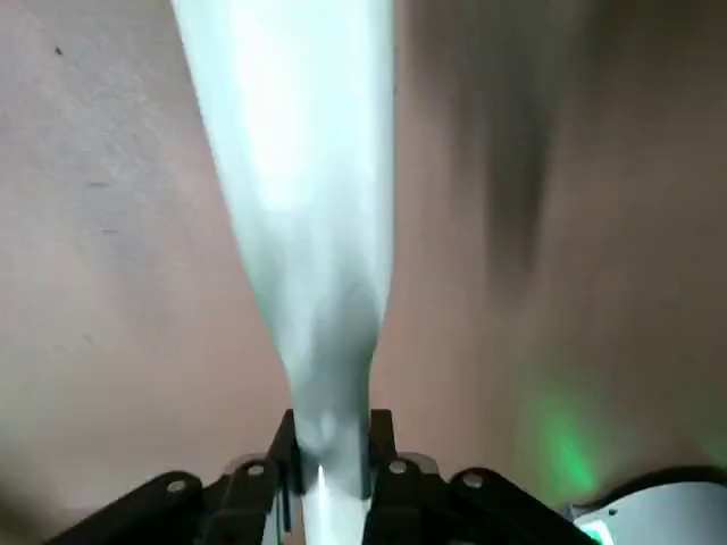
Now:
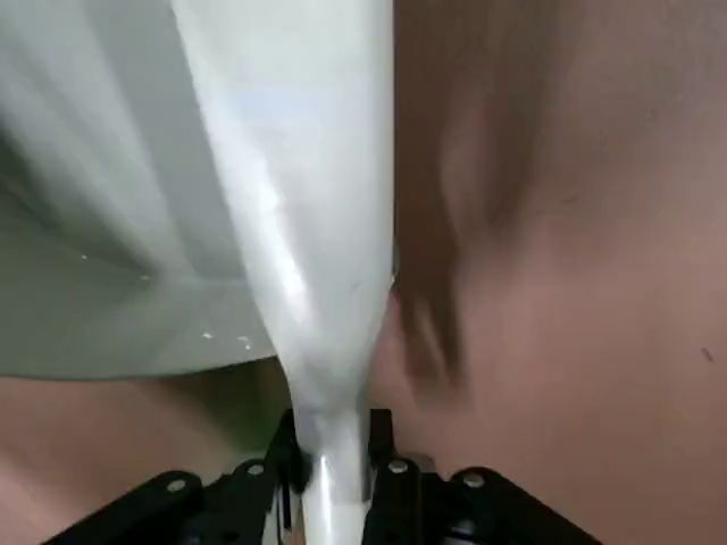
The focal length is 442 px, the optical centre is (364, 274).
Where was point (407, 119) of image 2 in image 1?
out of view
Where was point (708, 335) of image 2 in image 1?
[74, 324]
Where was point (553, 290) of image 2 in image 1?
out of view
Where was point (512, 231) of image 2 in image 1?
out of view
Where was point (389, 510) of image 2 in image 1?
on the gripper
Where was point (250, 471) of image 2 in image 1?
on the gripper
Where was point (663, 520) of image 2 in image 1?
[151, 450]
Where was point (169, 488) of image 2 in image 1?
on the gripper
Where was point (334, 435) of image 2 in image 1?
moved
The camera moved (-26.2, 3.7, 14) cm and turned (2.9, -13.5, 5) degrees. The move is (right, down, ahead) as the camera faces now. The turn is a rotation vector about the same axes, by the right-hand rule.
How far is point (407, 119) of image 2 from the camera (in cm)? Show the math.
In image 1: out of view, so can't triangulate
Depth by eye ≈ 14.6 cm
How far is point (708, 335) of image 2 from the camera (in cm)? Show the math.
In image 1: (74, 324)
Lens distortion: small
With the camera's turn undone = (74, 324) rotated by (-2.9, 13.5, -5) degrees = (209, 358)
Shift in x = 209 - 708 = -499 px
Pixels from centre = 209 - 364 = -155 px
Depth = (focal length × move right - pixels from centre × move ahead) / shift = (442 × (-26.2) - (-155) × 14) / (-499) = (-11580.4 - (-2170)) / (-499) = -9410.4 / (-499) = 18.9 cm
